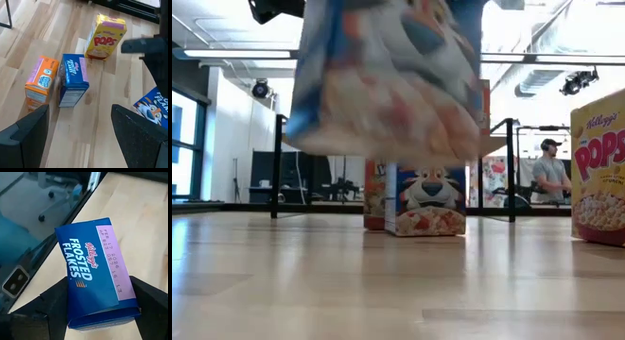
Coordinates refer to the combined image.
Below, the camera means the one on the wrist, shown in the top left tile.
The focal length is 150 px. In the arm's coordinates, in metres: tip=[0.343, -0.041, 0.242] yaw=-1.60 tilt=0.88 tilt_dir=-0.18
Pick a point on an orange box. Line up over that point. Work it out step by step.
Orange box: pixel (41, 81)
Spot straight below the gripper: (52, 151)
Error right in the image ≈ -0.034 m
Error up in the image ≈ 0.094 m
Image right, in the arm's axes = (cos(yaw), sin(yaw)) = (cos(-1.60), sin(-1.60)) = (-0.029, -1.000)
Image up, in the arm's axes = (-sin(yaw), cos(yaw)) = (1.000, -0.029)
Move = error right · image right + error up · image up = -0.034 · (-0.029, -1.000) + 0.094 · (1.000, -0.029) = (0.095, 0.031) m
Goal = tip + move = (0.343, -0.041) + (0.095, 0.031) = (0.438, -0.010) m
Distance to move = √(0.095² + 0.031²) = 0.100 m
Already lined up (within 0.02 m)? 0.100 ≥ 0.02, so no
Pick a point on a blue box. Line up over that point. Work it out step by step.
Blue box: pixel (73, 80)
Spot straight below the gripper: (52, 151)
Error right in the image ≈ 0.021 m
Error up in the image ≈ 0.105 m
Image right, in the arm's axes = (cos(yaw), sin(yaw)) = (cos(-1.60), sin(-1.60)) = (-0.029, -1.000)
Image up, in the arm's axes = (-sin(yaw), cos(yaw)) = (1.000, -0.029)
Move = error right · image right + error up · image up = 0.021 · (-0.029, -1.000) + 0.105 · (1.000, -0.029) = (0.104, -0.024) m
Goal = tip + move = (0.343, -0.041) + (0.104, -0.024) = (0.447, -0.065) m
Distance to move = √(0.104² + (-0.024)²) = 0.107 m
Already lined up (within 0.02 m)? 0.107 ≥ 0.02, so no
